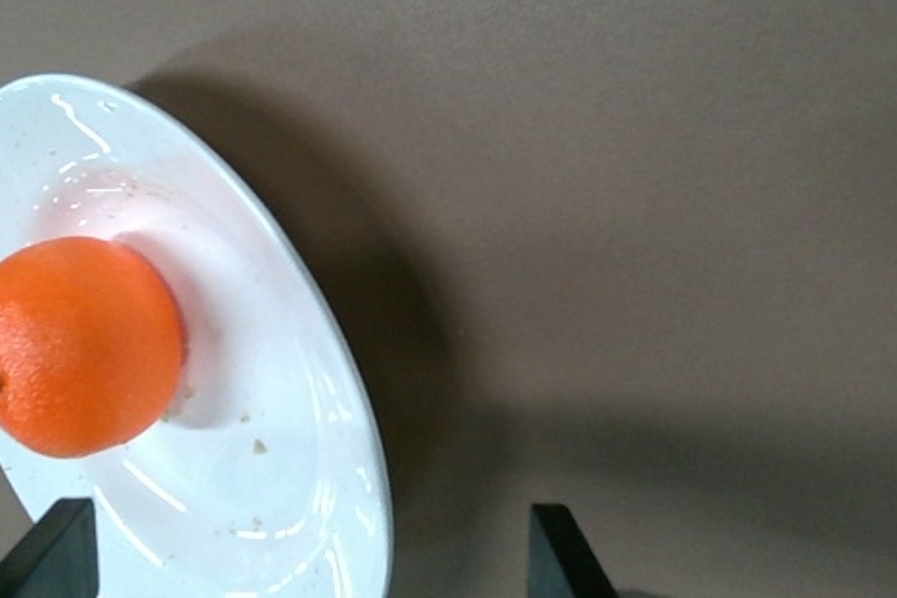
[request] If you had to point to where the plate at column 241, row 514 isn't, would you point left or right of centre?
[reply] Right
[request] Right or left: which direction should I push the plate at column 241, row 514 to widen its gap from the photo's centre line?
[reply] Left
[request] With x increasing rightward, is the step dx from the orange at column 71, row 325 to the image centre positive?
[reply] Yes
